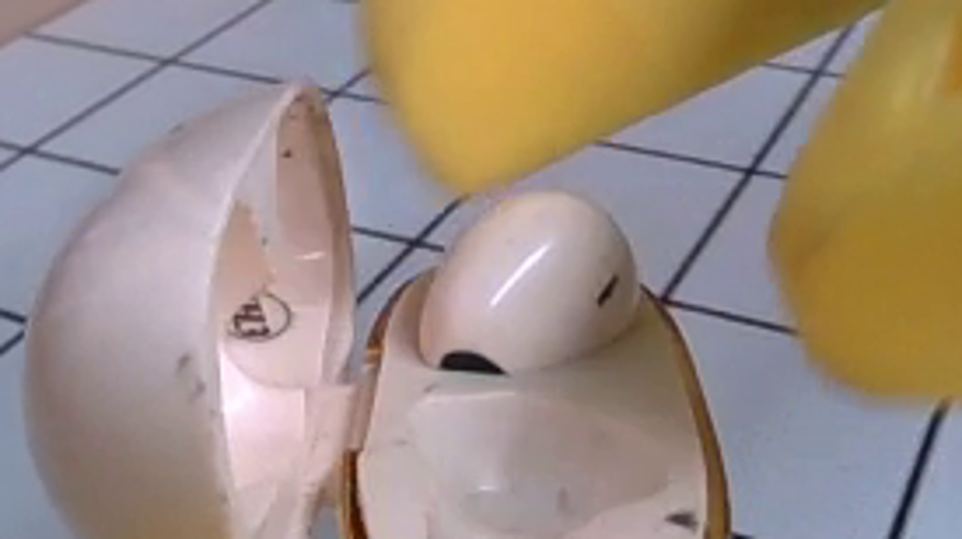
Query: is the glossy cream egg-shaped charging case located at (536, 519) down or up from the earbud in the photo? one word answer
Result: down
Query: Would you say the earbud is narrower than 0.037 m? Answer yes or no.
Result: yes
